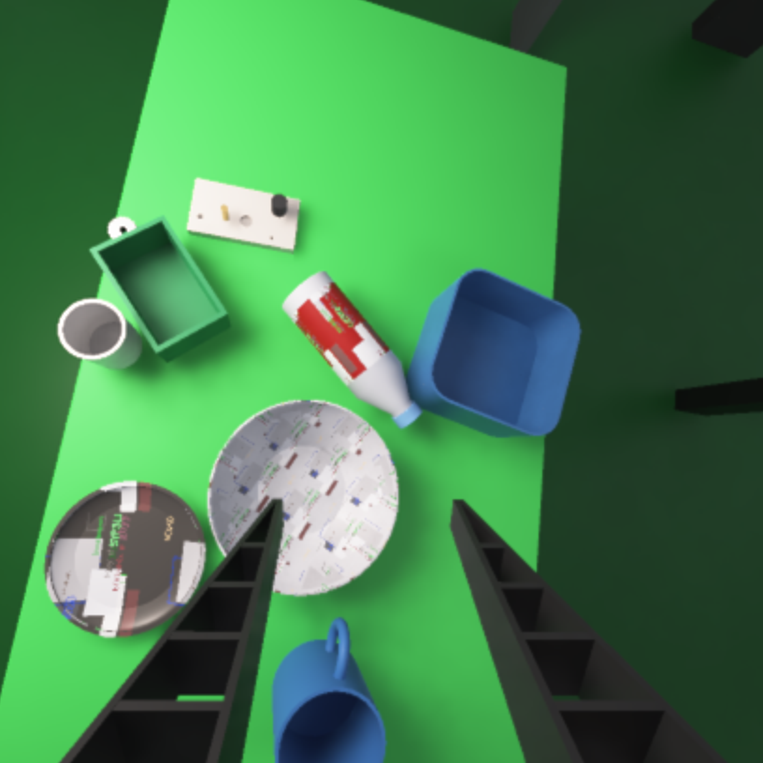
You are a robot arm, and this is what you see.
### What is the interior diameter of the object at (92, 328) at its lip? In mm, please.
48

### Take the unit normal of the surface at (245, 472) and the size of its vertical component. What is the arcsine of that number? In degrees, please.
46

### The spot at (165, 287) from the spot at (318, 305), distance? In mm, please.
165

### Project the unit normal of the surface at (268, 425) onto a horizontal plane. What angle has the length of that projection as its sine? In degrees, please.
51

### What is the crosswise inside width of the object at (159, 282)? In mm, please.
65

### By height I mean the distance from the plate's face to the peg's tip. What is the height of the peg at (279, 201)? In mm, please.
18

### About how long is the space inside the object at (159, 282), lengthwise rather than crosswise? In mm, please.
104

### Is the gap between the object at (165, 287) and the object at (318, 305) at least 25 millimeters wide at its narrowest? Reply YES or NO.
YES

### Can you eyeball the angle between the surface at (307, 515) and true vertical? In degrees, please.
90

